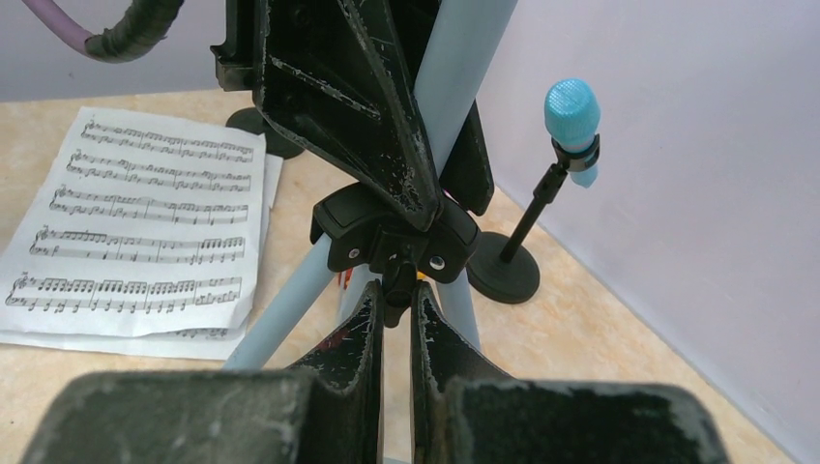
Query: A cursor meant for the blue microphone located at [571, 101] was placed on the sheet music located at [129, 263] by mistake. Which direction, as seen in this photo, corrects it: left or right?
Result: right
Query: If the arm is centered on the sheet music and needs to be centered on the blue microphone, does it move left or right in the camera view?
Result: right
